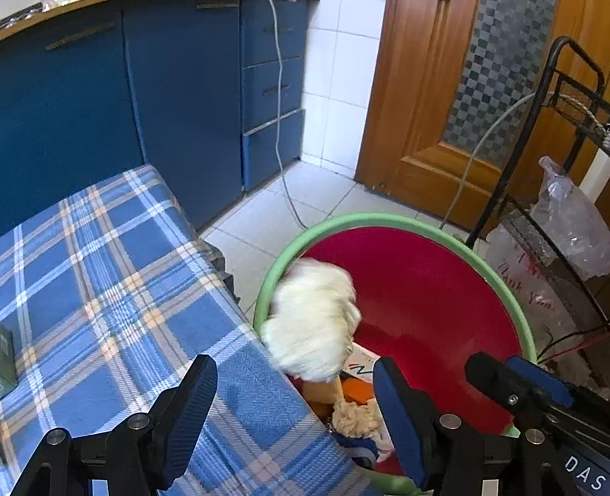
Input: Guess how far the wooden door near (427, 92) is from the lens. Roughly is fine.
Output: 893 millimeters
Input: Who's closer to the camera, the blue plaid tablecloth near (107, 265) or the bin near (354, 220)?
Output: the blue plaid tablecloth
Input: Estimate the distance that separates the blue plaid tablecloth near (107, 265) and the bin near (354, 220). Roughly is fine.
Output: 220 millimeters
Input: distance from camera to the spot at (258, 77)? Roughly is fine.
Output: 891 millimeters
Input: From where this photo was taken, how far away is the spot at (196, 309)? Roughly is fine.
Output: 186 millimeters
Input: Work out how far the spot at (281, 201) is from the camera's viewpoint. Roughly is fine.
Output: 1195 millimeters
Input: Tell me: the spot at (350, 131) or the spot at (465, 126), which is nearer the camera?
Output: the spot at (465, 126)
